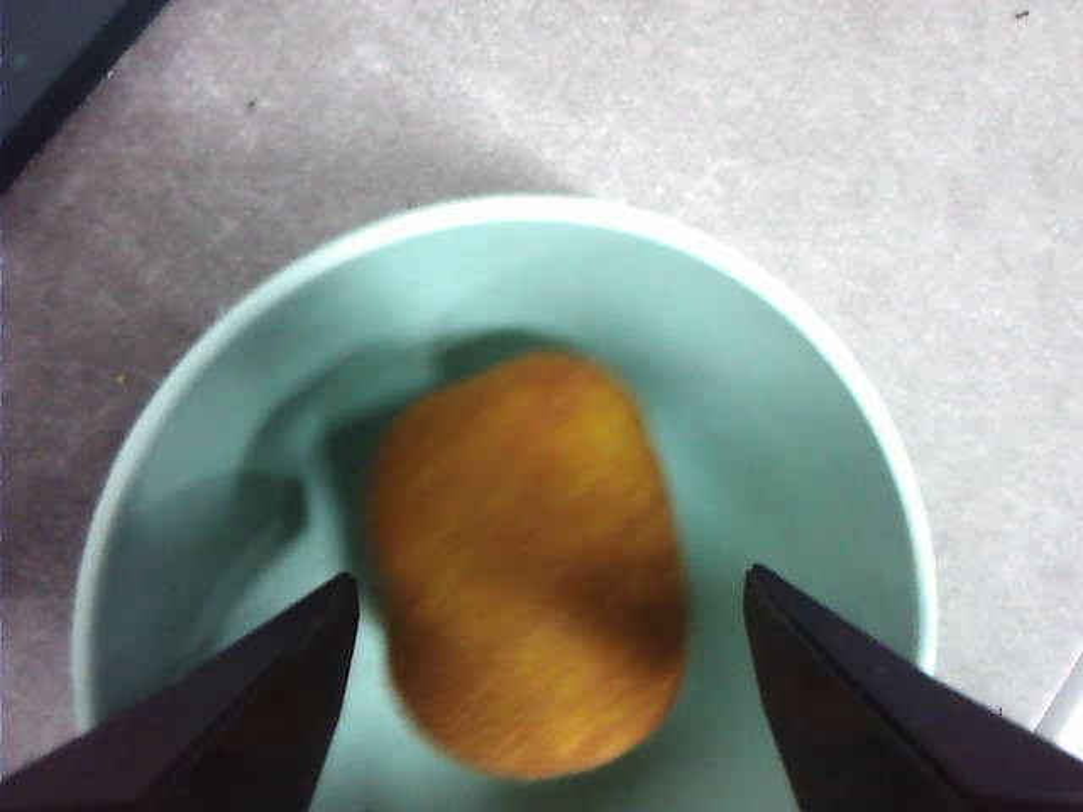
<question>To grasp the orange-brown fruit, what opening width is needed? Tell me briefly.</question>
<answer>Maybe 5.0cm.</answer>
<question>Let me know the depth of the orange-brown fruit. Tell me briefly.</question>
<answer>About 11.8cm from the camera.</answer>
